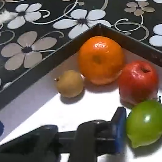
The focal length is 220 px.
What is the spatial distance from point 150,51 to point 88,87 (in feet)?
0.22

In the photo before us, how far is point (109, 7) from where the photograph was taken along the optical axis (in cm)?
30.8

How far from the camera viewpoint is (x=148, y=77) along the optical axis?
170 mm

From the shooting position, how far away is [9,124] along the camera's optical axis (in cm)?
19.5

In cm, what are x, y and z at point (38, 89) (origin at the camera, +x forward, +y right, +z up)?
(20.0, -3.8, -0.8)

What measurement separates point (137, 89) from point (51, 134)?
0.10 metres

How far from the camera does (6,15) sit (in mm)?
348

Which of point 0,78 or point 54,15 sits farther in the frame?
point 54,15

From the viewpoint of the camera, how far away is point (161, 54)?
0.17 metres

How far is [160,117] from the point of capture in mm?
130

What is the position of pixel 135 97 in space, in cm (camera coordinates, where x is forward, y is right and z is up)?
(17.5, 4.2, -1.3)

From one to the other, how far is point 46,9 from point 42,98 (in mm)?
179

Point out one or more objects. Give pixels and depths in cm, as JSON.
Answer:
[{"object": "small brown fruit", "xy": [70, 83], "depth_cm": 19.8}, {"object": "red apple", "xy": [138, 83], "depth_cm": 17.1}]

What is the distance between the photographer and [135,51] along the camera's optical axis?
0.19 metres

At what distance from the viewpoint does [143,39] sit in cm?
24.9

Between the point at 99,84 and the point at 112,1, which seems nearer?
the point at 99,84

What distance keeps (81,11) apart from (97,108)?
0.548 feet

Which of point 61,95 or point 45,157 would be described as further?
point 61,95
